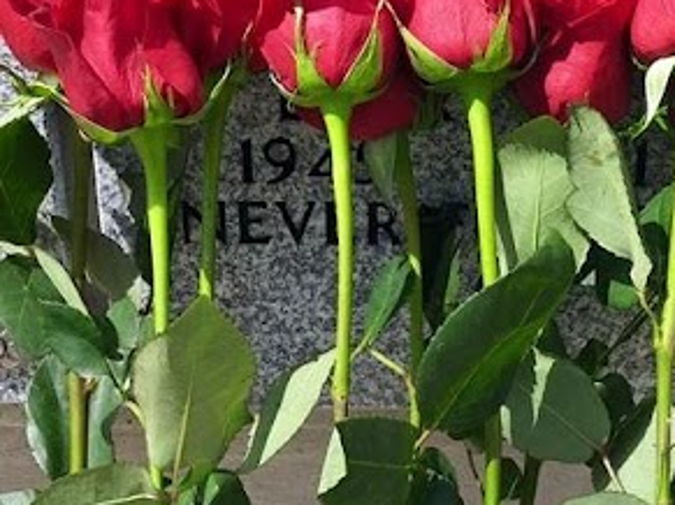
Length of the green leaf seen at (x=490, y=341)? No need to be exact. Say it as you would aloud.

seven centimetres

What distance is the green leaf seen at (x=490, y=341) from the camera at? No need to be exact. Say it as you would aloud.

seventy centimetres

